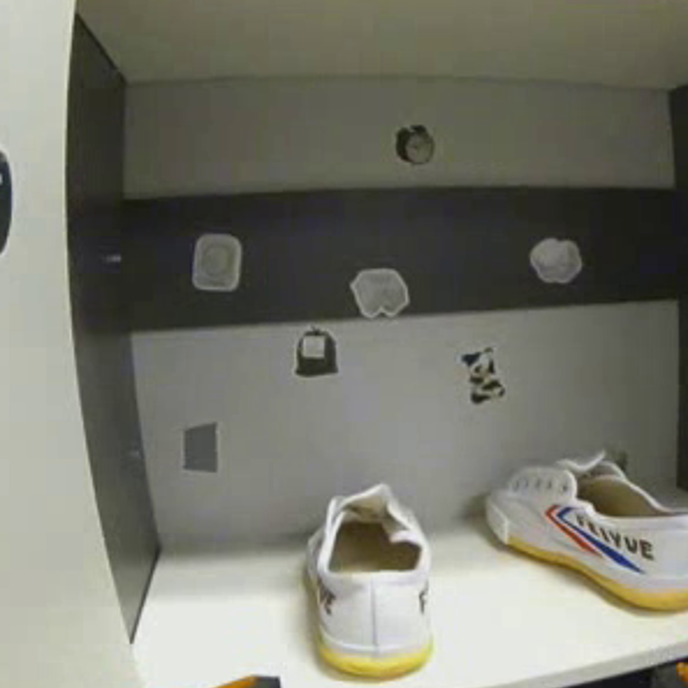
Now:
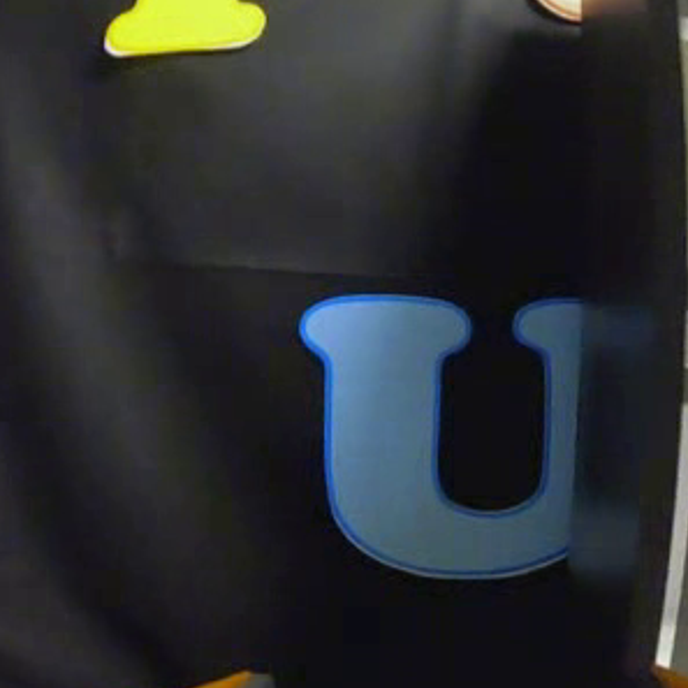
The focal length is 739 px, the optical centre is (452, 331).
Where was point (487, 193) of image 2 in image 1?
hidden
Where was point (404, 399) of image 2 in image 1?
out of view
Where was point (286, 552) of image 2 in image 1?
out of view
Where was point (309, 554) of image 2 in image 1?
out of view
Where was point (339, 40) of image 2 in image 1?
out of view
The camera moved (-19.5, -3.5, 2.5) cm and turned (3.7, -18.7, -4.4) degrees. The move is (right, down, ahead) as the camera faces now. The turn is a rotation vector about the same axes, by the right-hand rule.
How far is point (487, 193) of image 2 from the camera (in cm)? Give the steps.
In image 1: hidden, so can't triangulate
Depth by eye ≈ 64.3 cm
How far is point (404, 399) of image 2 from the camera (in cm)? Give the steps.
In image 1: out of view, so can't triangulate
Depth by eye ≈ 64.1 cm
